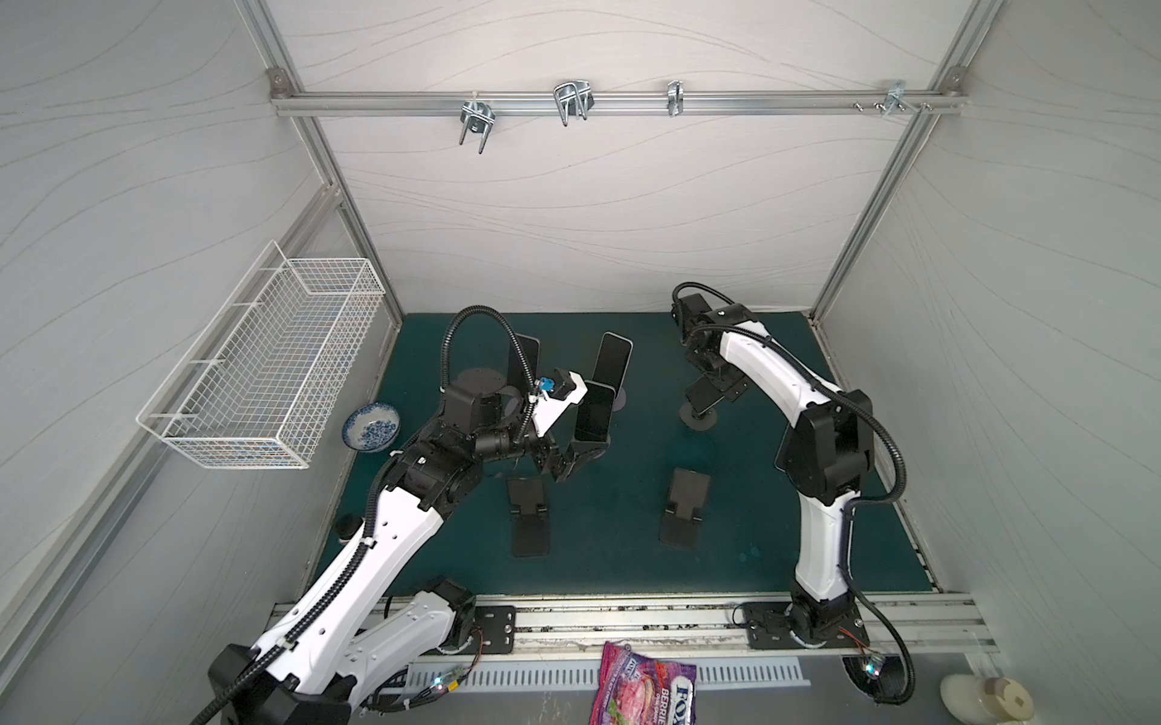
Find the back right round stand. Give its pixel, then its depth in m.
(703, 421), 1.031 m
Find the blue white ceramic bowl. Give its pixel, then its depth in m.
(380, 423), 0.998 m
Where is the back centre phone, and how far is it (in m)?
(615, 353), 0.972 m
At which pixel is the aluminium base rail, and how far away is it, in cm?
(693, 625), 76.9 cm
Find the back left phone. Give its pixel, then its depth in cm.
(522, 360), 55.2 cm
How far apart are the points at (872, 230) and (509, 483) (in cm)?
99.9
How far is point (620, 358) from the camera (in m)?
0.964
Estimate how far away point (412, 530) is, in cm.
45.9
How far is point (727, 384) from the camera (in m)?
0.834
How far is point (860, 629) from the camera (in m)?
0.750
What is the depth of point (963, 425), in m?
0.797
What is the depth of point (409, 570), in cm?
47.6
